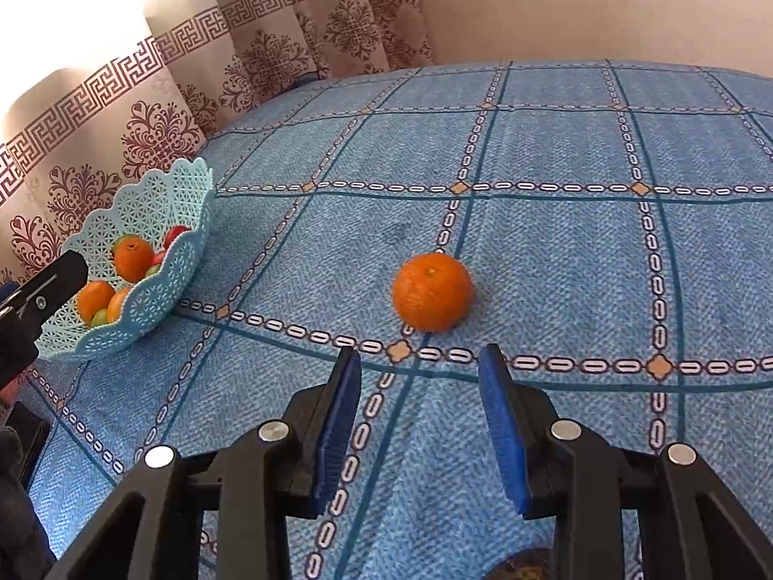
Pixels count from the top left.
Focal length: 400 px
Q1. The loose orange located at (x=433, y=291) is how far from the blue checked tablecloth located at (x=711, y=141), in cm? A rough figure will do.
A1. About 26 centimeters.

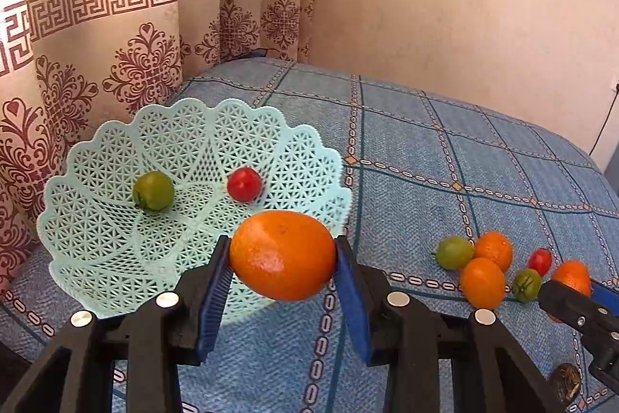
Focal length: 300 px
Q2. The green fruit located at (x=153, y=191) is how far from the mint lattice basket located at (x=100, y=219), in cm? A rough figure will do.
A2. About 5 centimeters.

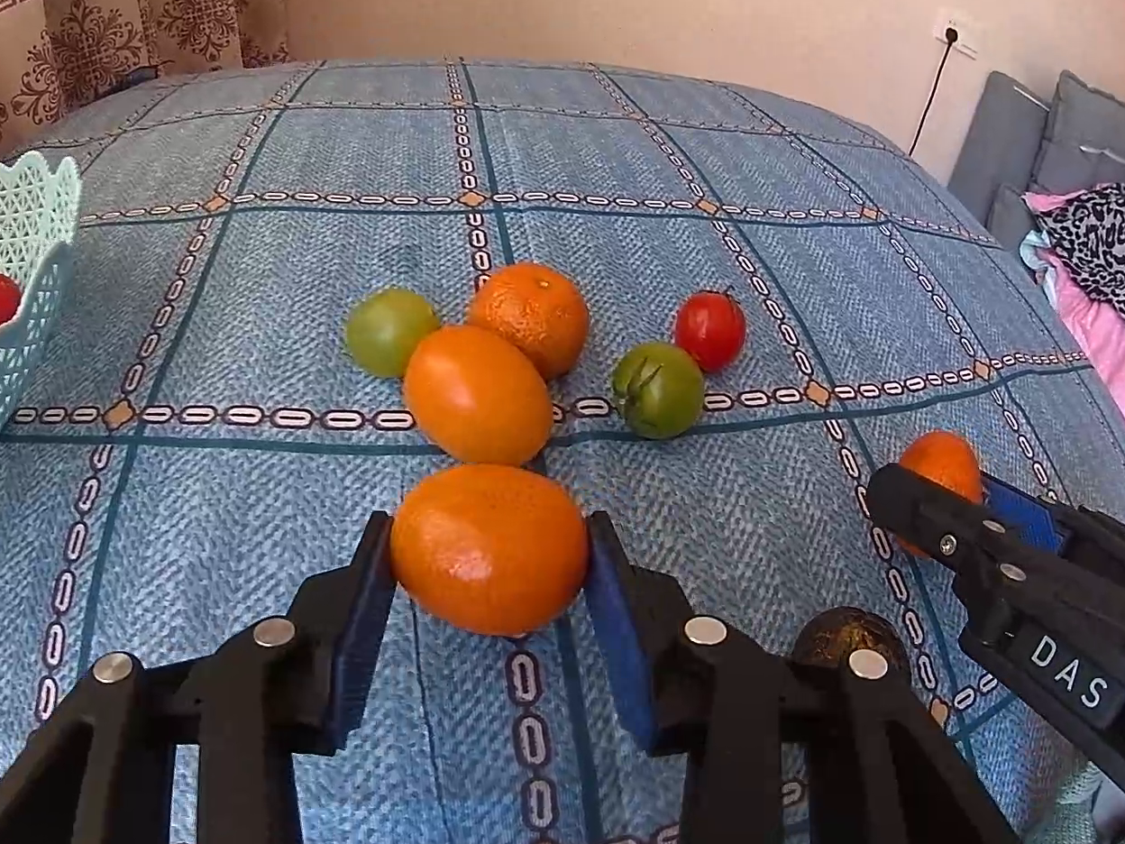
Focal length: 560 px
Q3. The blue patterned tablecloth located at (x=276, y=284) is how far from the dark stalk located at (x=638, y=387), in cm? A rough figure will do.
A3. About 14 centimeters.

